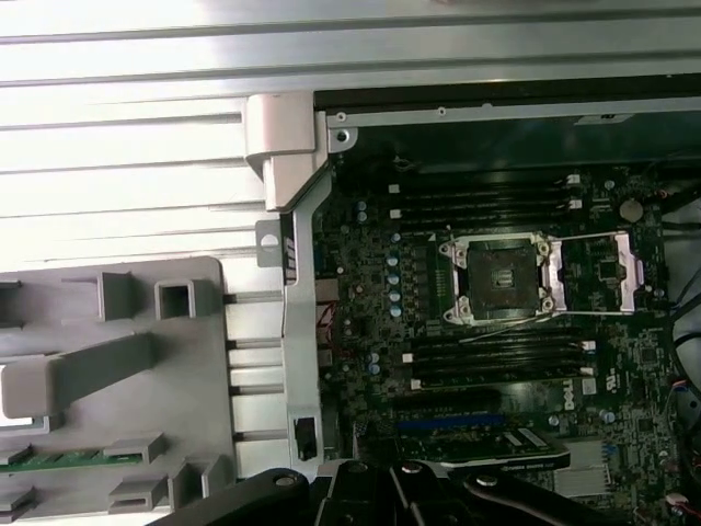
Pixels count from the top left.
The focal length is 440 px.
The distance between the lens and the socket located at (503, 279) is 0.36 meters.
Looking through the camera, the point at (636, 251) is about 0.37 meters away.
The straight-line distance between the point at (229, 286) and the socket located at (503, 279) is 0.23 meters.
